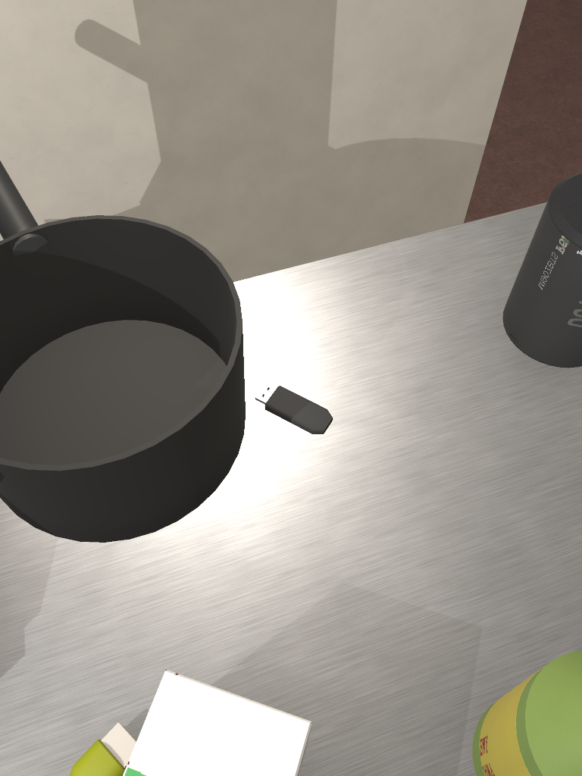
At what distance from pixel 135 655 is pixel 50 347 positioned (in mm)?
215

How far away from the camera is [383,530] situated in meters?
0.406

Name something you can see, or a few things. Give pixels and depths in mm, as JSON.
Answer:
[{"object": "plug", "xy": [295, 408], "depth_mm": 444}]

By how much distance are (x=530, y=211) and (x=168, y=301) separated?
0.988ft

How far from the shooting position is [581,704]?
25.3 cm

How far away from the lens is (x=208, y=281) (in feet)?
1.367

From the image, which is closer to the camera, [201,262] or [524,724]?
[524,724]

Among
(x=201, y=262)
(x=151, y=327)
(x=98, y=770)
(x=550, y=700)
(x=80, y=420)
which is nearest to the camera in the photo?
(x=550, y=700)

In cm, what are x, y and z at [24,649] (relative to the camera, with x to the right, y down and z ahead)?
(-14.0, 13.8, 36.7)

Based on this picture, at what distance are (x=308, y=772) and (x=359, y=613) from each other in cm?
8.2

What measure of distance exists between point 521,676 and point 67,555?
25.5 centimetres

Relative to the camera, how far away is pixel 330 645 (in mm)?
370

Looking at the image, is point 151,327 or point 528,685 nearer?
point 528,685

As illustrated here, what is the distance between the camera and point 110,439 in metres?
0.434

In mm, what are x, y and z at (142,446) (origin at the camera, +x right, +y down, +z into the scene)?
(-70, 28, 328)

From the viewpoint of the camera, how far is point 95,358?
468mm

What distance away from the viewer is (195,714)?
0.911ft

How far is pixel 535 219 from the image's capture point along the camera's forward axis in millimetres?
554
